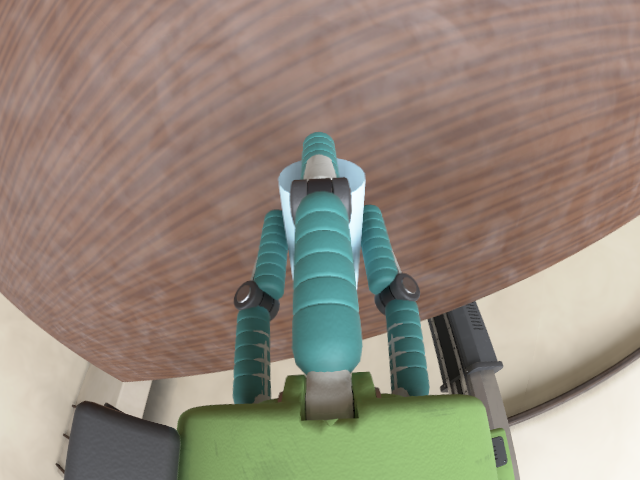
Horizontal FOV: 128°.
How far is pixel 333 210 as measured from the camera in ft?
0.224

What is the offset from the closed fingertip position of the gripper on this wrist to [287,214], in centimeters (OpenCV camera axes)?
(-1.4, 0.4, -1.6)

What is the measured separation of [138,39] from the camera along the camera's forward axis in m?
0.169

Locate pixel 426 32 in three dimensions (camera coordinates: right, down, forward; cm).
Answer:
(8.5, -16.5, 17.5)

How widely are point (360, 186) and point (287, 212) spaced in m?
0.031

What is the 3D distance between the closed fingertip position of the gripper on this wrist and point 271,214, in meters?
0.028

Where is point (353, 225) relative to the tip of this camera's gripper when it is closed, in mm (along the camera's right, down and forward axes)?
(13, 8, -15)

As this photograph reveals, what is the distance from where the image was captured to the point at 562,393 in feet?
2.453

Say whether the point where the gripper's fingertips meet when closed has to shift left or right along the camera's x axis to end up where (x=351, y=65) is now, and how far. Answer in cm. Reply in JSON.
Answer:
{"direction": "right", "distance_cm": 2.4}

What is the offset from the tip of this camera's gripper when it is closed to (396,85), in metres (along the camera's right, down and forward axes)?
(0.062, -0.114, 0.076)

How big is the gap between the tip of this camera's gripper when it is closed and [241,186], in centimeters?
16.6

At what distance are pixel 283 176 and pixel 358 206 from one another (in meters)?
0.034

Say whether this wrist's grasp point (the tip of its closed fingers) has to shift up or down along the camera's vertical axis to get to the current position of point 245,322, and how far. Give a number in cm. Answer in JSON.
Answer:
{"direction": "down", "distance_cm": 4.6}

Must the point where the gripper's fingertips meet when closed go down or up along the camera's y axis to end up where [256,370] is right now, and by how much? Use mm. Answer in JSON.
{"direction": "down", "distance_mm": 60}

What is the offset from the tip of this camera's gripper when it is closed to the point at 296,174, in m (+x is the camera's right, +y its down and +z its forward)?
(-0.011, -0.014, -0.014)

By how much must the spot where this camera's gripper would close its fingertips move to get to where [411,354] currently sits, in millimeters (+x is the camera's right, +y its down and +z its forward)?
(31, 54, -40)

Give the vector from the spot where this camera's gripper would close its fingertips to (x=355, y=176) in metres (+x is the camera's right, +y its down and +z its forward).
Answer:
(0.013, -0.012, -0.017)

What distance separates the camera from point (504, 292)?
48.01 inches

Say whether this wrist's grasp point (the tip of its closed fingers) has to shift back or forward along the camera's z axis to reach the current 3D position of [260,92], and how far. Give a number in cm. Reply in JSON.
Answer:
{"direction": "forward", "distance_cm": 8.1}

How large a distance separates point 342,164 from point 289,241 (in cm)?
4.2
